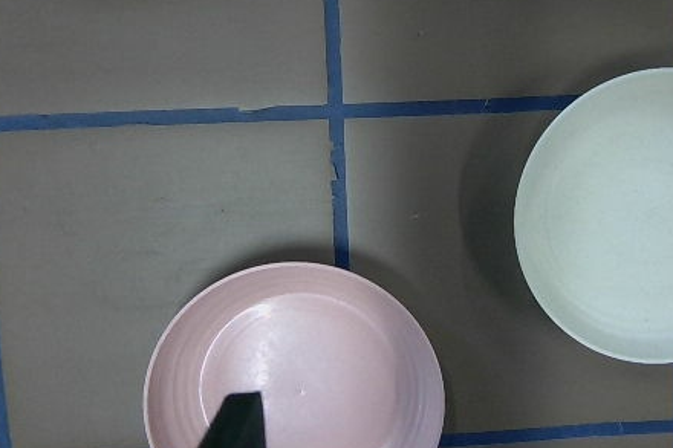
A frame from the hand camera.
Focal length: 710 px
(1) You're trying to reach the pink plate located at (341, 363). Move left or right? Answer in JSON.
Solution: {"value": "left"}
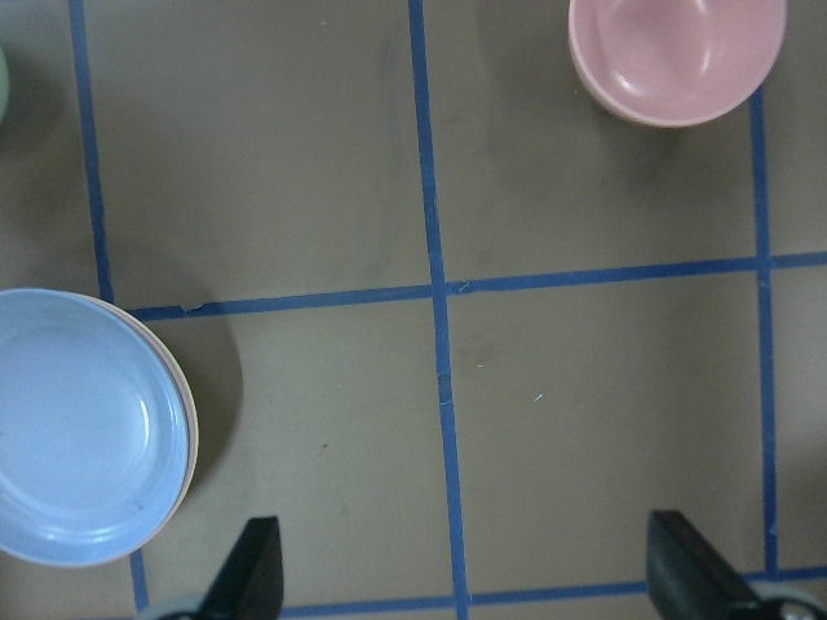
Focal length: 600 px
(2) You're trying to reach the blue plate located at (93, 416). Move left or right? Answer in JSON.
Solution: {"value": "left"}
